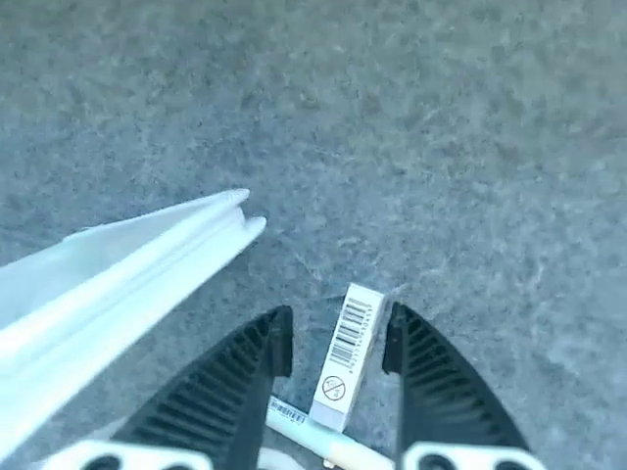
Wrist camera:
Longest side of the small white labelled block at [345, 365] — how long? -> 59 mm
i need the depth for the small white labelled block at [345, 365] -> 183 mm
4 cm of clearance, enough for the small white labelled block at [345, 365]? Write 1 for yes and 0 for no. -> 1
